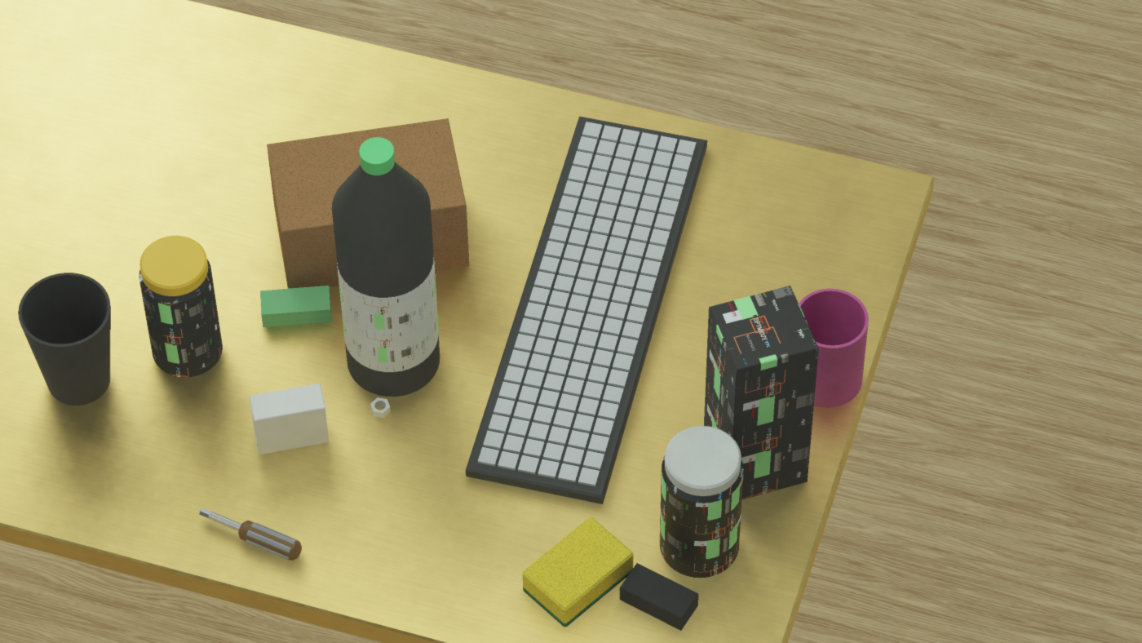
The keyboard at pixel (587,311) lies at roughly 3.3m from the camera.
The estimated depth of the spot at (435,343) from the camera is 3.3m.
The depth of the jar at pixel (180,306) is 3.2m.
